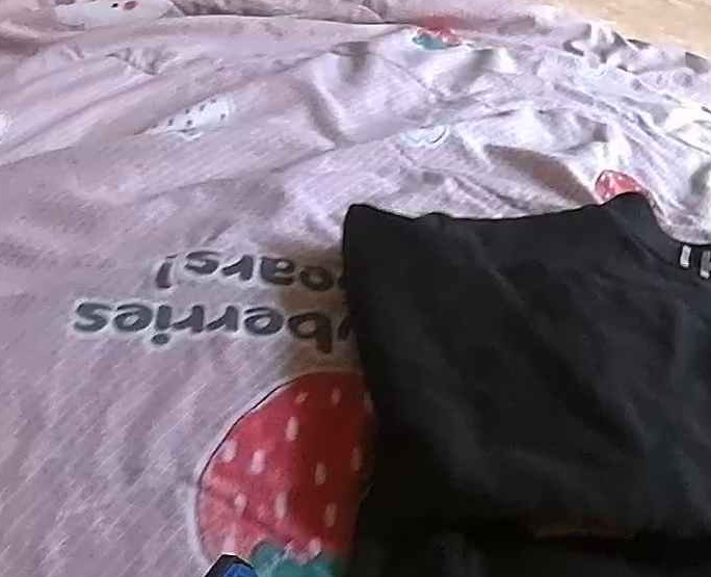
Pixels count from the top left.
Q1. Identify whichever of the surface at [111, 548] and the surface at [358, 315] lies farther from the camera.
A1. The surface at [358, 315].

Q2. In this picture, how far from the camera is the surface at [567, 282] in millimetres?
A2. 285 millimetres.

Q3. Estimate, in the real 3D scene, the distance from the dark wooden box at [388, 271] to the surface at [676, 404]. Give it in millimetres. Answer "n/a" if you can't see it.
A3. n/a

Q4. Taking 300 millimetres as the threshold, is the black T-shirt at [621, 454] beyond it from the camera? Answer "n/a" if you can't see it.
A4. No.

